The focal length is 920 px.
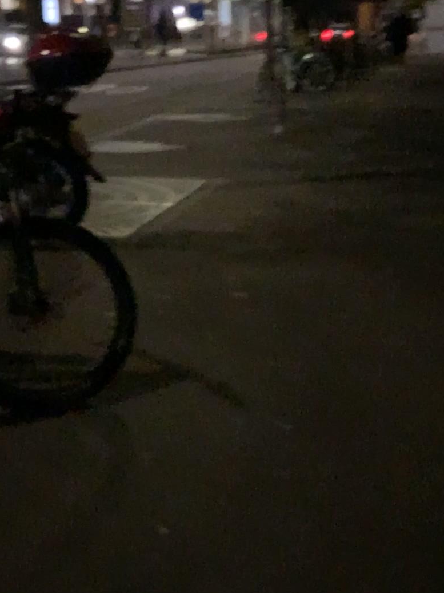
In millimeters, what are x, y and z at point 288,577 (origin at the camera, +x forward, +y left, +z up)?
(2231, -157, -659)

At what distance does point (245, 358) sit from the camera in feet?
11.6

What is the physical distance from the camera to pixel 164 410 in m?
3.11

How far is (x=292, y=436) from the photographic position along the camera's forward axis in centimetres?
292

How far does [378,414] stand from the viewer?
3.06 m

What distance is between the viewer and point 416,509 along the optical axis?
2.50 m

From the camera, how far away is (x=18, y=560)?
230 centimetres

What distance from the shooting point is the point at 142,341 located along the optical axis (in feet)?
12.3

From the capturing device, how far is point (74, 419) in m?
3.05

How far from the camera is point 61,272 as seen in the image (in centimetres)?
421

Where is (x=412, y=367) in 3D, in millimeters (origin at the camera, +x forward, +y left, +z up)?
(3432, -707, -262)
